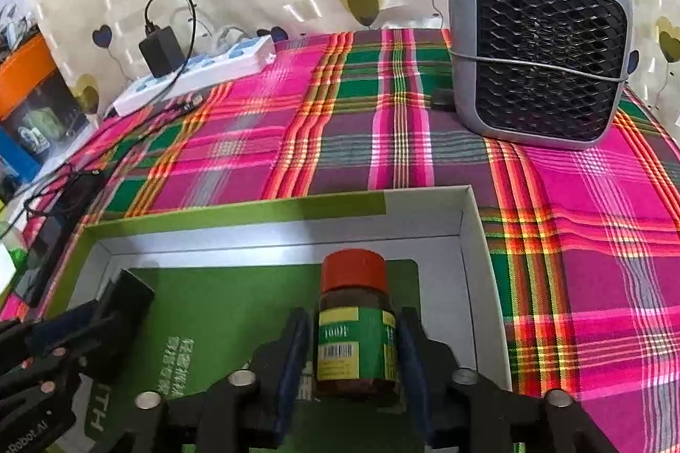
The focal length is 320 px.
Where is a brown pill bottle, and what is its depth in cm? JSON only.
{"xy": [356, 364], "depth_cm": 9.6}
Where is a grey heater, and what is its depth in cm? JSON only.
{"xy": [540, 22], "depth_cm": 11.8}
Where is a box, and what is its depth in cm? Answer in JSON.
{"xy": [428, 233], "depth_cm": 15.0}
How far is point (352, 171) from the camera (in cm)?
19.7
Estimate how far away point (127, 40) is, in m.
0.370
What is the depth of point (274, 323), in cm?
14.1
